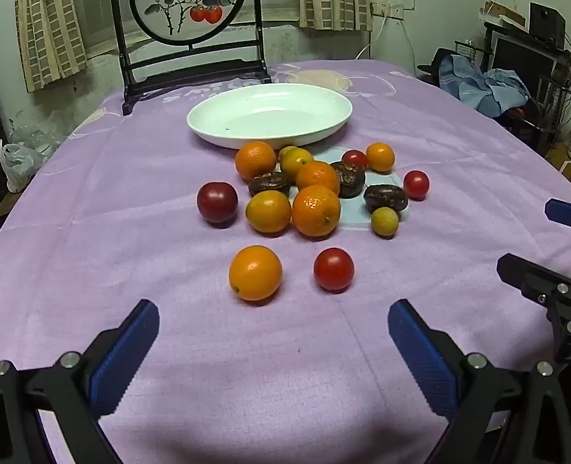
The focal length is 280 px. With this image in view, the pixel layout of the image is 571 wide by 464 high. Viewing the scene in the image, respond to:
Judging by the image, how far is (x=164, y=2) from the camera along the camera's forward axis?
0.45m

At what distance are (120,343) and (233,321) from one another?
116mm

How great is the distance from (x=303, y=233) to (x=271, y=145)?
13.8cm

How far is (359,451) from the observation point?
115 millimetres

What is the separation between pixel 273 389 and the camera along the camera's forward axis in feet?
0.48

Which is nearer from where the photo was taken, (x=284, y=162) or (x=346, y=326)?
(x=346, y=326)

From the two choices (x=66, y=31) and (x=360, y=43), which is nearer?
(x=66, y=31)

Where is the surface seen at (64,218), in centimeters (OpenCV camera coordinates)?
(-26.8, -1.4, 26.6)

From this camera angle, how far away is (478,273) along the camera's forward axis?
0.655ft

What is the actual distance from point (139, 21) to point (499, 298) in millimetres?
836

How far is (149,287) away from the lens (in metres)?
0.20

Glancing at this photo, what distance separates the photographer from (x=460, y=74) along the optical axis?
0.99 m

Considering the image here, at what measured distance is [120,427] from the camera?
0.12 m

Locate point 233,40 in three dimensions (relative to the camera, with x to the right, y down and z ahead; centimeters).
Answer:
(-22.6, -86.1, 104.3)

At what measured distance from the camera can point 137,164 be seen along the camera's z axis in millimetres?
345

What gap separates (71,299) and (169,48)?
4.007 ft

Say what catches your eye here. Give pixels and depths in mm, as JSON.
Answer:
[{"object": "white dish", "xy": [270, 115], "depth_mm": 440}]

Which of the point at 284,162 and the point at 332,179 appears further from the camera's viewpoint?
the point at 284,162
